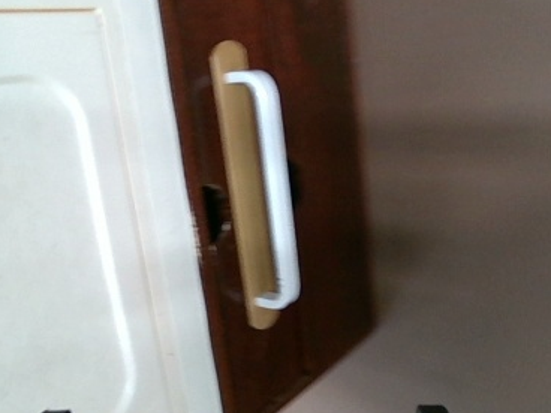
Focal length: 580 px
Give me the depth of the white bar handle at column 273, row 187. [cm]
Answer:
Depth: 39.5 cm.
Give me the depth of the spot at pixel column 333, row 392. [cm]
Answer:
Depth: 63.0 cm.
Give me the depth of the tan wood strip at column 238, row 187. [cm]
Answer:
Depth: 40.8 cm.
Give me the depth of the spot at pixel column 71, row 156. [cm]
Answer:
Depth: 31.2 cm.
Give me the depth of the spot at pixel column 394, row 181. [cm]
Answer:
Depth: 51.0 cm.
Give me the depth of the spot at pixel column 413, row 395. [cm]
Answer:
Depth: 56.3 cm.
